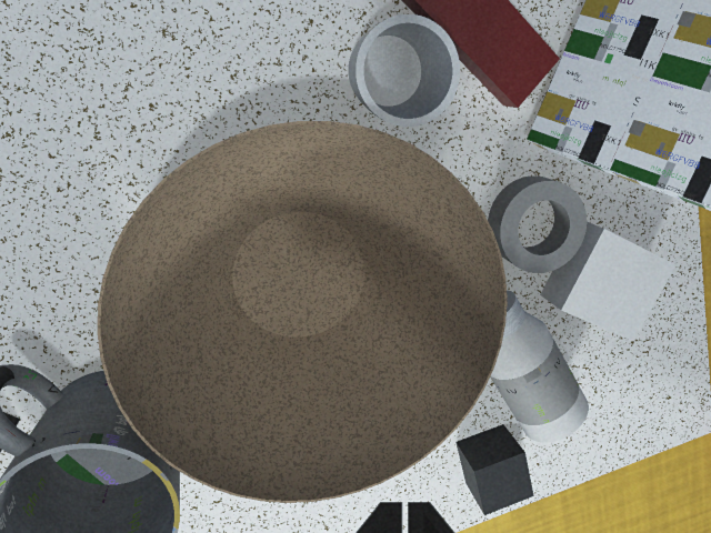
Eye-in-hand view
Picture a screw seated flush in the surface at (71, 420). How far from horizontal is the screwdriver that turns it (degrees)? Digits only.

3

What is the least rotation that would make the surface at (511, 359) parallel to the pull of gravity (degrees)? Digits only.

56

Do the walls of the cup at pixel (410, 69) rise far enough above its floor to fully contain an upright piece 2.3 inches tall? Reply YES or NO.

NO

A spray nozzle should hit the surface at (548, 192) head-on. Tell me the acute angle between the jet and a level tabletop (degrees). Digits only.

90

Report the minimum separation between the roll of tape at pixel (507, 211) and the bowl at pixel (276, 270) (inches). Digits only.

1.8

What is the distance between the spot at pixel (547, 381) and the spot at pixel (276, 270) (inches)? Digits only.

6.4

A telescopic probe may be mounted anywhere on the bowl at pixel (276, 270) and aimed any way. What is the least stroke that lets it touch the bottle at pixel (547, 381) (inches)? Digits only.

1.1

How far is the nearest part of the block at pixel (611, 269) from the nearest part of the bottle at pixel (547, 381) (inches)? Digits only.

0.5

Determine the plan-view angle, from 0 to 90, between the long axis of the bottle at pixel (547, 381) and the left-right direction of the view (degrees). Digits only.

58

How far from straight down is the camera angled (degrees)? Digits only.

20

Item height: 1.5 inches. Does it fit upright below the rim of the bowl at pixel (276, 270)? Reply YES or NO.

YES

